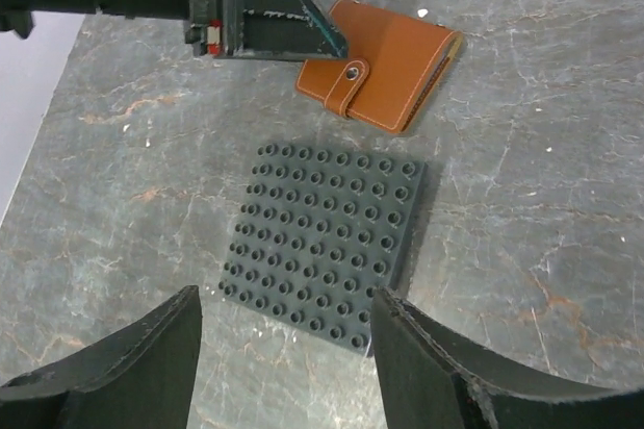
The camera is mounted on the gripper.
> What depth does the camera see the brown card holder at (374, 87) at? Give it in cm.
It's about 31.1 centimeters away.
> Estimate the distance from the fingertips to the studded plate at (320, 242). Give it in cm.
approx 16.2 centimeters
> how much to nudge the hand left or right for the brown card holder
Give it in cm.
Around 6.0 centimeters right.
